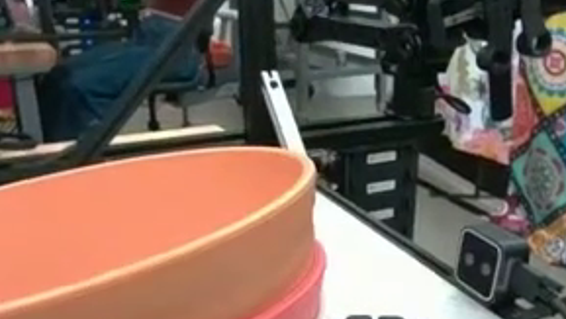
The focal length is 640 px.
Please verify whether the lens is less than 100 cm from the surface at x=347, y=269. yes
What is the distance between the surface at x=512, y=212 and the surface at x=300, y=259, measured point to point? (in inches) Approximately 103.8 in.
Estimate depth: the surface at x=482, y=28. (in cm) 72.0 cm or so.
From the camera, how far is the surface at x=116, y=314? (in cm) About 12.4 cm from the camera.
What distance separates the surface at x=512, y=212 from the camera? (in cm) Around 261.3 cm.
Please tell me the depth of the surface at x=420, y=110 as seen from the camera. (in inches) It's roughly 35.8 in from the lens.
